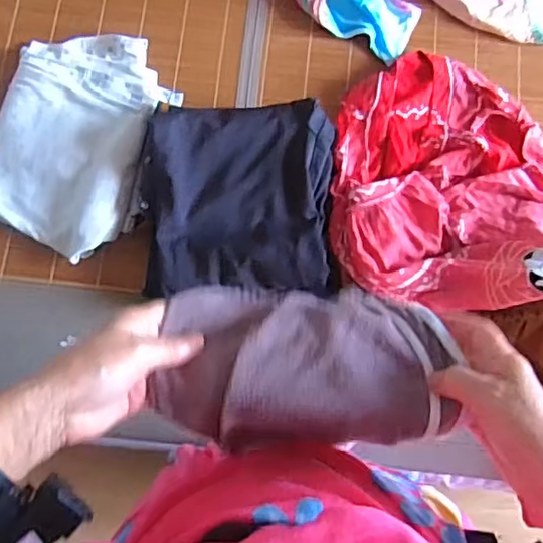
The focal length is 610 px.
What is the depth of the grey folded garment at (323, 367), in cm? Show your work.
Edges: (146, 401), (457, 405)
Physical span ≈ 22.6 cm
Span in pixels = √((457 - 146)² + (405 - 401)²) = 311 px
Depth = focal length × physical span / span in pixels = 610 × 22.6 / 311 = 44.3 cm
